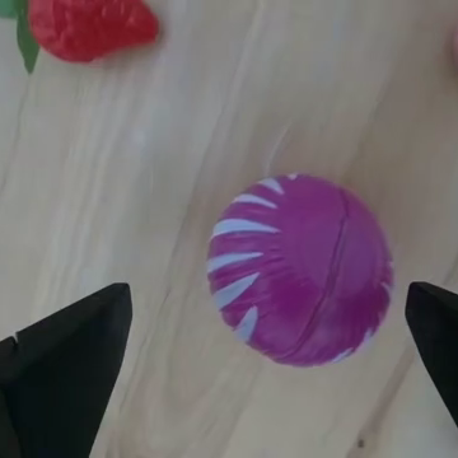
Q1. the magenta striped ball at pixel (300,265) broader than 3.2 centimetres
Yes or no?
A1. yes

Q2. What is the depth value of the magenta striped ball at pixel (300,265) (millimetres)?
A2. I'd say 103 millimetres.

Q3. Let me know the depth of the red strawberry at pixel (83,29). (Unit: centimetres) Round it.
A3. 11 centimetres or so.

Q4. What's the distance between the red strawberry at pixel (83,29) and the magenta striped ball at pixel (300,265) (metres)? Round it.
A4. Looks like 0.09 metres.

